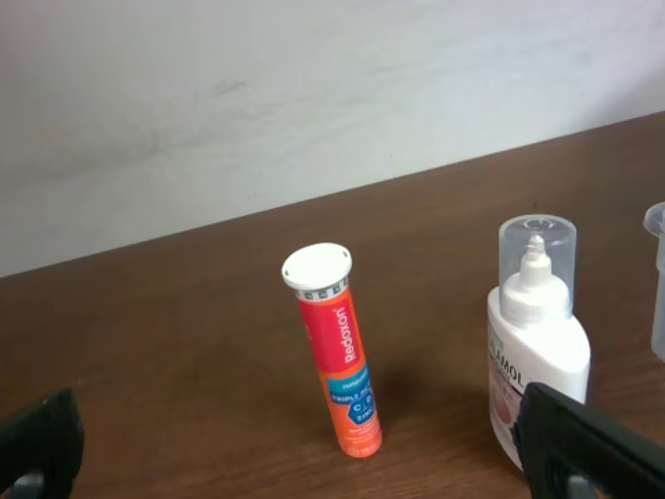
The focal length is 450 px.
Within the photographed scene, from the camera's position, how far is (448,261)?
0.436 m

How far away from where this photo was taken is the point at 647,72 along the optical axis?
0.619m

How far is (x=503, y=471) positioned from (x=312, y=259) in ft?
0.524

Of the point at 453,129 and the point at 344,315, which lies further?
the point at 453,129

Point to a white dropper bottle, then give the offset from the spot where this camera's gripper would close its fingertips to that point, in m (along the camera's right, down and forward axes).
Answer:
[539, 345], offset (0.099, 0.009, 0.110)

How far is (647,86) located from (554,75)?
13.4 cm

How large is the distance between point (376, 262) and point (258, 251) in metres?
0.152

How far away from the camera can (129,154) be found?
22.91 inches

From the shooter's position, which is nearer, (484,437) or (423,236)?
(484,437)

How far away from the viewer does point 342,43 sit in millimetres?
555

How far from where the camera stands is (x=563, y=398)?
0.086m

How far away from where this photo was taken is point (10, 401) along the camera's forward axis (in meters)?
0.387

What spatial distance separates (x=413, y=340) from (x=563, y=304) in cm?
16.1

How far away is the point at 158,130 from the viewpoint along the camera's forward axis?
1.883 ft

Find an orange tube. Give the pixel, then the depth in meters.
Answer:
(334,352), 0.232 meters

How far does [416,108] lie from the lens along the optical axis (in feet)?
1.975

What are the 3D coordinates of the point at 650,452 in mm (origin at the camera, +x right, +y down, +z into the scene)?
(46, 29, 67)

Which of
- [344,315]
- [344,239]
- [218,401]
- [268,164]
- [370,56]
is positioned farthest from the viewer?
[268,164]

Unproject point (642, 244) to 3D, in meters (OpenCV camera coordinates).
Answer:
(0.264, -0.004, 0.399)
